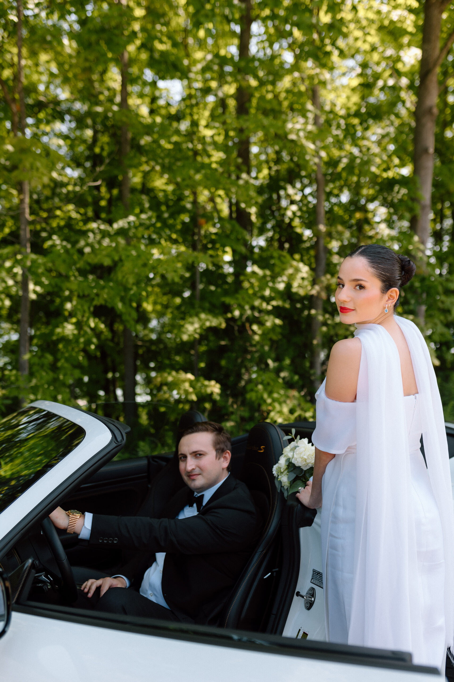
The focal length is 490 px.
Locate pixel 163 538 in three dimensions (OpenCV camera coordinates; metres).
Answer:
(-0.26, 0.82, 2.05)

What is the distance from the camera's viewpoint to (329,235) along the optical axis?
767 centimetres

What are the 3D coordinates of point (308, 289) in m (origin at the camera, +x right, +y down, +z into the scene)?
(1.12, -0.70, 6.80)

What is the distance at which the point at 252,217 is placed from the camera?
25.4 ft

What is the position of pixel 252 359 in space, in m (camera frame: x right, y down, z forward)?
(0.38, 0.27, 7.35)

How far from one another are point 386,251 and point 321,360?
5905mm

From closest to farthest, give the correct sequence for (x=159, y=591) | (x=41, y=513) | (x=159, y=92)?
1. (x=41, y=513)
2. (x=159, y=591)
3. (x=159, y=92)

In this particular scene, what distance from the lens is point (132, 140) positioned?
6992 mm

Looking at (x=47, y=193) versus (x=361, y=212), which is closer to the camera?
(x=47, y=193)

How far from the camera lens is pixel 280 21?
610 centimetres

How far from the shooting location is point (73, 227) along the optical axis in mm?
6781

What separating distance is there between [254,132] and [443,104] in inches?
179

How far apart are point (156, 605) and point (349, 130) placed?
7.19 meters

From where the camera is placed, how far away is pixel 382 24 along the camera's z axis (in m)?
7.40

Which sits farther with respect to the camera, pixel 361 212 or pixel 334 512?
pixel 361 212

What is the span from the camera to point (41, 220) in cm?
591

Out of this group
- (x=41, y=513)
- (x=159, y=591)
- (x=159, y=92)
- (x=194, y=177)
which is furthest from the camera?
(x=159, y=92)

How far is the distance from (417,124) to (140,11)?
4127 mm

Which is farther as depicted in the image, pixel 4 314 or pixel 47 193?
pixel 4 314

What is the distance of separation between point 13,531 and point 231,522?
0.94 metres

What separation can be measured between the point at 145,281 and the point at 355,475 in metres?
4.55

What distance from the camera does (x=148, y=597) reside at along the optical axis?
2.34 meters

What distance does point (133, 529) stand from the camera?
6.61ft
